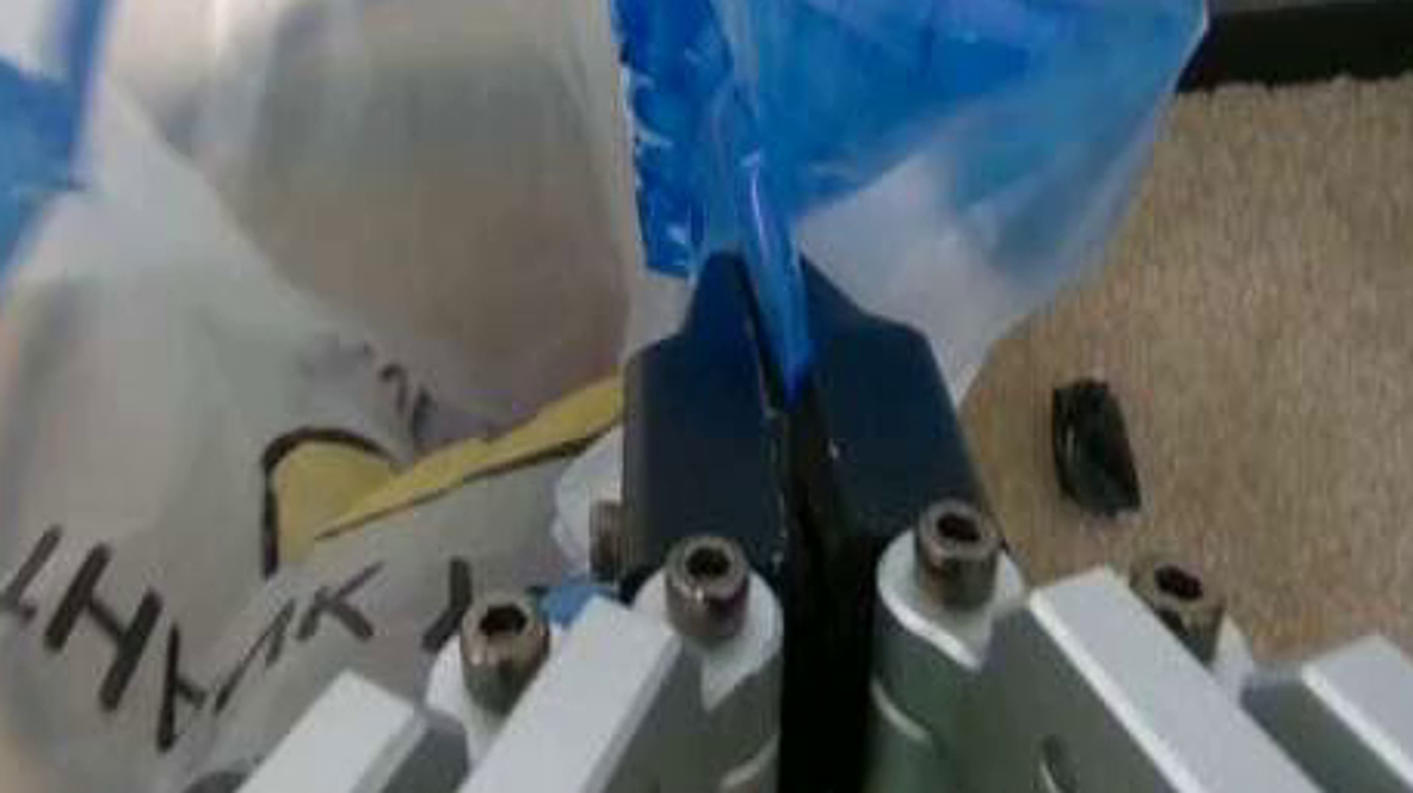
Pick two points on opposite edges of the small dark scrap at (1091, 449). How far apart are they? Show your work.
True size ≈ 3.3 cm
Endpoints: (1056, 458), (1128, 440)
Apparent size = √((1128 − 1056)² + (458 − 440)²) = 74 px
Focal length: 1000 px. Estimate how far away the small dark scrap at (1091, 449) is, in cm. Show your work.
Distance = focal length × true size ÷ apparent size = 1000 × 3.3 ÷ 74 = 44.6 cm
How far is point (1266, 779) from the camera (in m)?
0.064
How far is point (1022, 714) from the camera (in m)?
0.078
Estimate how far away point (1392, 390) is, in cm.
46.1
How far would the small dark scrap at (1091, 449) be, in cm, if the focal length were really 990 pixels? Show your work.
Distance = focal length × true size ÷ apparent size = 990 × 3.3 ÷ 74 = 44.1 cm
